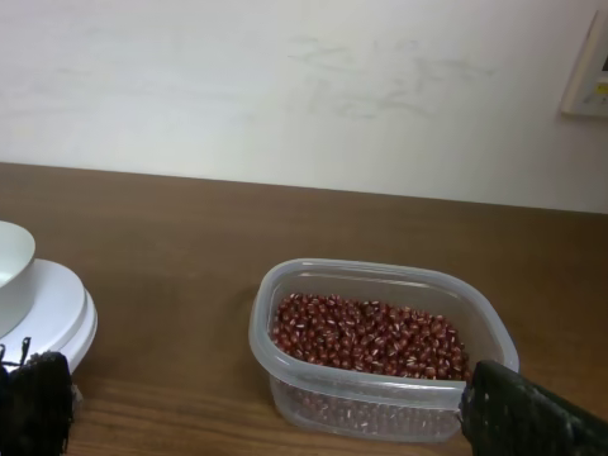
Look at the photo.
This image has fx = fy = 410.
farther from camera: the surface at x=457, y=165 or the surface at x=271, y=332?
surface at x=457, y=165
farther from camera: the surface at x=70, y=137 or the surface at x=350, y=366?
surface at x=70, y=137
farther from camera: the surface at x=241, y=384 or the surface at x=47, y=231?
surface at x=47, y=231
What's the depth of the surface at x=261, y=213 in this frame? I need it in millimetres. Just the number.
543
